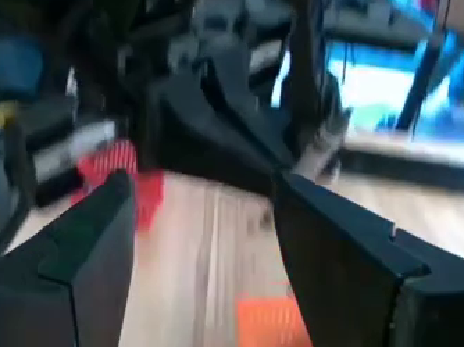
Along the tool axis, the orange basket at (x=272, y=333) sits beyond the tool tip by 22 centimeters.
In the tool frame, the up-or-down offset from the tool line to the orange basket at (x=272, y=333) is 28 centimeters down.
The horizontal offset in the image from the tool tip to the orange basket at (x=272, y=333) is 8 centimeters right.
